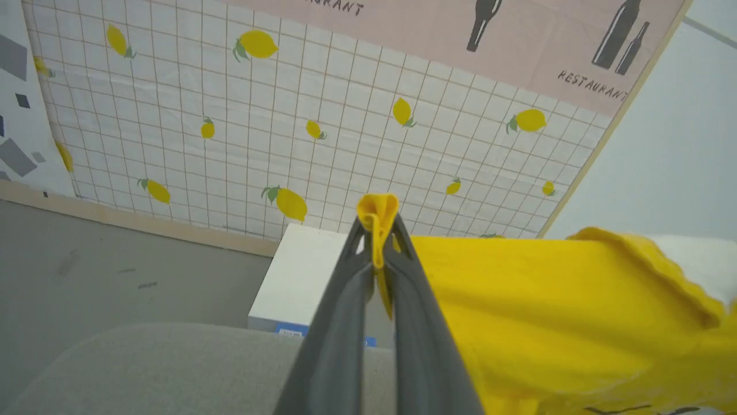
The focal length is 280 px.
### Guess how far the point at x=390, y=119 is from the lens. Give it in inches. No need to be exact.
25 inches.

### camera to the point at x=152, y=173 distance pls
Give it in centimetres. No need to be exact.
70 centimetres.

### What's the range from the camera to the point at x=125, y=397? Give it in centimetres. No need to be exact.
22 centimetres.

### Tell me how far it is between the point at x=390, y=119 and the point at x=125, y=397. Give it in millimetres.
589 millimetres.

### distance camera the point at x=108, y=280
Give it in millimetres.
672 millimetres.

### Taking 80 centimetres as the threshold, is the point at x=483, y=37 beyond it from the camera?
No.

